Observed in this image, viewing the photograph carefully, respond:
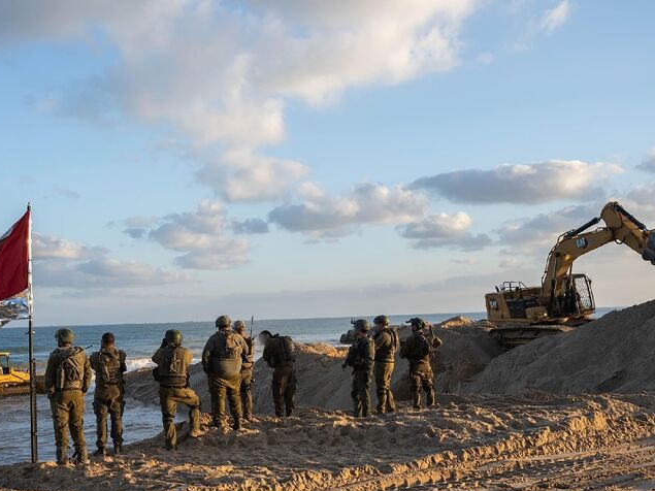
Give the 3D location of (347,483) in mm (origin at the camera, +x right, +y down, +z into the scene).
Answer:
(217, 2716, 7799)

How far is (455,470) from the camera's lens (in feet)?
27.6

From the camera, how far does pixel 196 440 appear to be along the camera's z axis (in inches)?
392

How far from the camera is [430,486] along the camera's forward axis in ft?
25.6

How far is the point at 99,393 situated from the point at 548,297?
16.3 m

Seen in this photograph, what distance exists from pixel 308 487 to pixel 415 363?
20.6 feet

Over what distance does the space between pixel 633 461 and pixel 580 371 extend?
9.11m

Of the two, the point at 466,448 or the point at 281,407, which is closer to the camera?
the point at 466,448

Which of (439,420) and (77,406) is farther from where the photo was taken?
(439,420)

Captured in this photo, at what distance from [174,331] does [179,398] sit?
3.28ft

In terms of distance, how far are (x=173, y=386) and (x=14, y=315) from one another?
2453 millimetres

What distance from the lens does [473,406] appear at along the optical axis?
40.6 feet

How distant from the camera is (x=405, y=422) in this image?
1069 centimetres

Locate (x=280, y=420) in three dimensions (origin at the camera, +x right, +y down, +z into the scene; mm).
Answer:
(-809, 2955, 11444)

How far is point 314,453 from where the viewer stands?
365 inches

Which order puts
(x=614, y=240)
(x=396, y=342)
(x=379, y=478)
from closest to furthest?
1. (x=379, y=478)
2. (x=396, y=342)
3. (x=614, y=240)

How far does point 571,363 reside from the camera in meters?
18.2

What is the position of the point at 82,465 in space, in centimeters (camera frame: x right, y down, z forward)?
(-308, 277, 837)

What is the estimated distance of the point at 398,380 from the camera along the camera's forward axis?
63.6ft

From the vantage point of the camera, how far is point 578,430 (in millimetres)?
10619

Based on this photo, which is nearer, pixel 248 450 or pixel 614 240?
pixel 248 450

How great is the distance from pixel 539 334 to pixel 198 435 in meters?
14.4

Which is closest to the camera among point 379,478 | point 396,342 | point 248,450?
point 379,478
